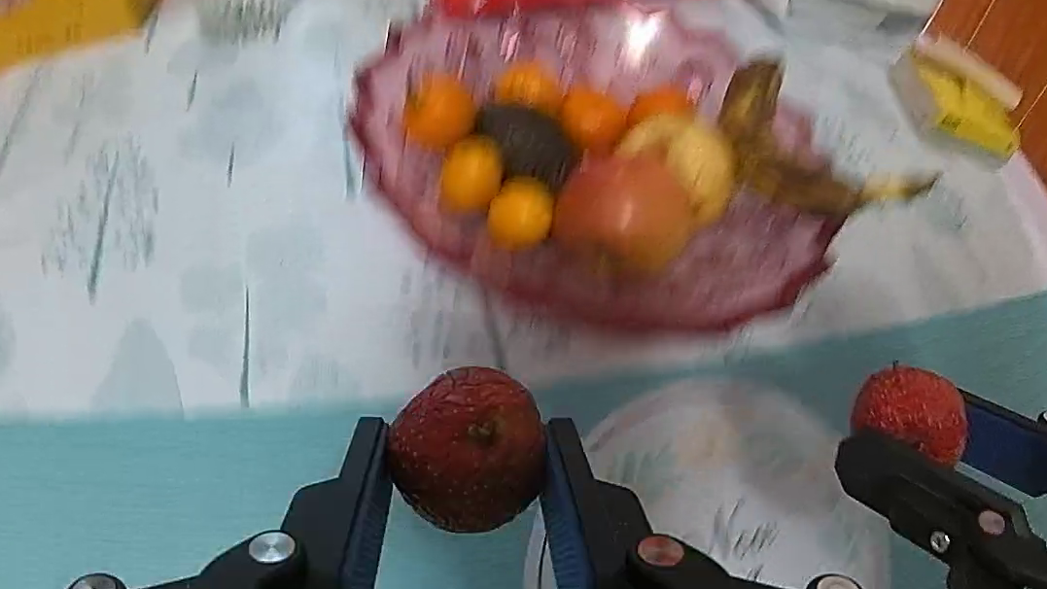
Which is the more distant of the teal placemat seen at (71, 562) and the dark red bumpy fruit seen at (467, 450)? Format: JSON
Answer:
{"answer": "teal placemat"}
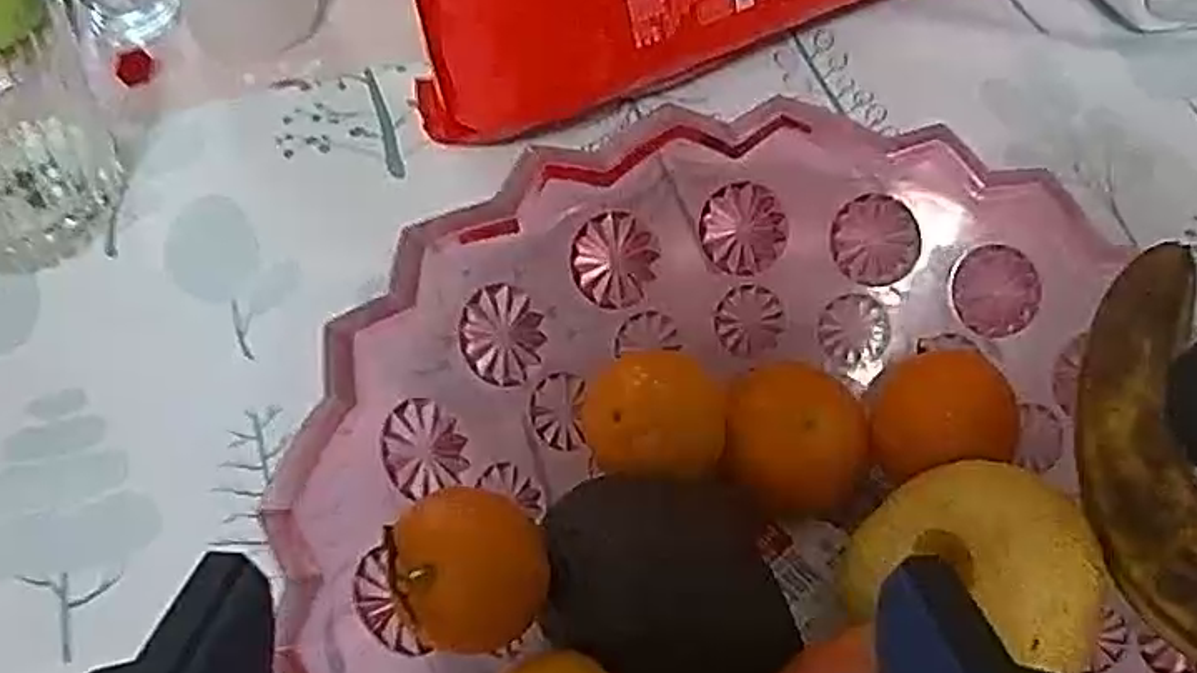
Which is the more distant of the small oranges seen at (791, 437) and the dark avocado seen at (660, 620)? Format: JSON
Answer:
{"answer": "small oranges"}
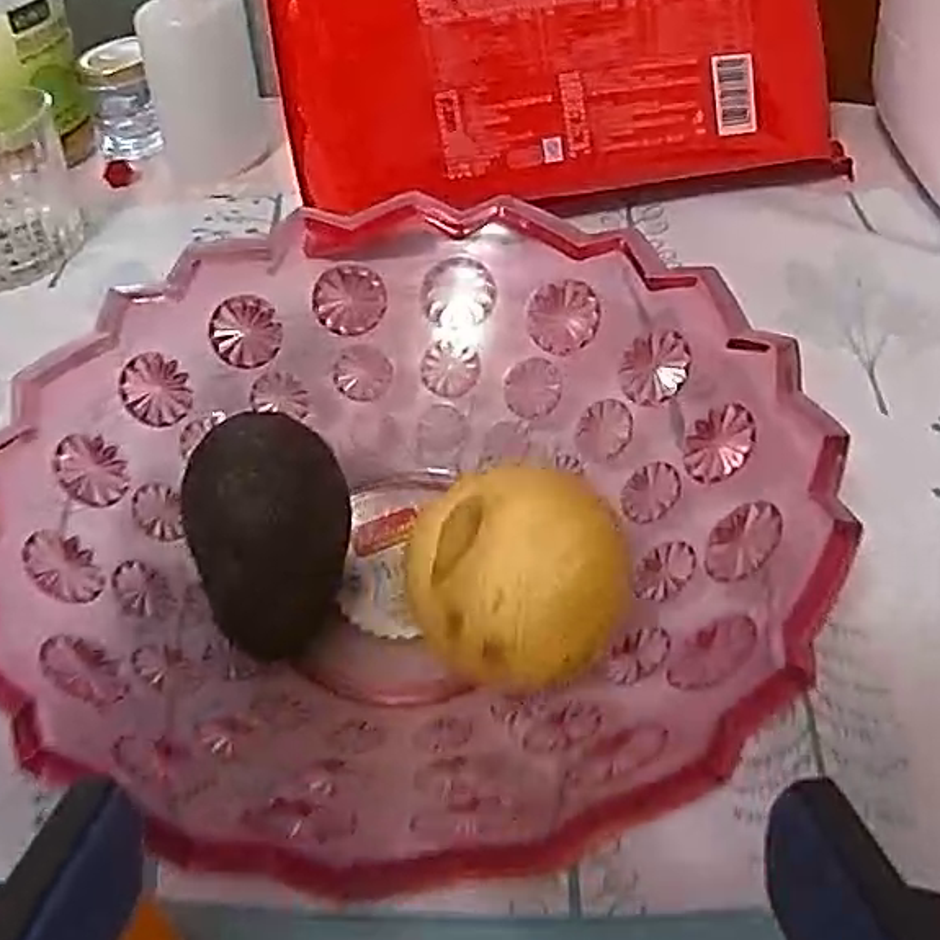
Which is the more distant of the squeeze bottle seen at (198, 69) and the dark avocado seen at (267, 530)? Format: JSON
Answer:
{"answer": "squeeze bottle"}
